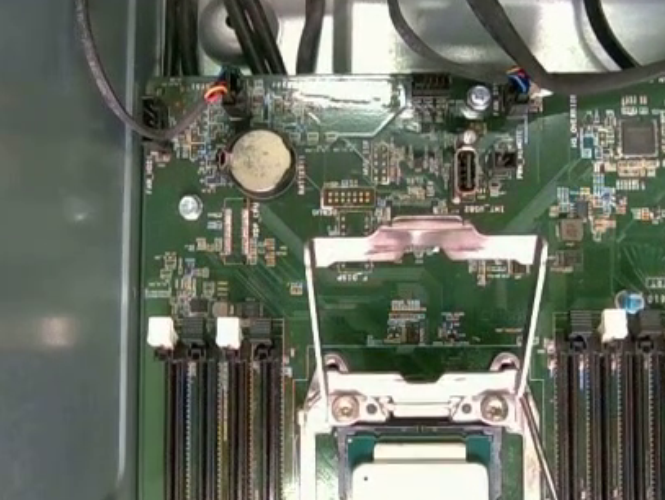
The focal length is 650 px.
At what distance from the camera does the spot at pixel column 95, row 35 appear?
7.7 in
How much is the distance from the spot at pixel column 569, row 54 to the spot at pixel column 169, row 87?
5.4 in
Of the spot at pixel column 169, row 87 and the spot at pixel column 528, row 62, which is a longer way from the camera?
the spot at pixel column 169, row 87
What distance is the spot at pixel column 569, row 54 from the camera at?
8.8 in
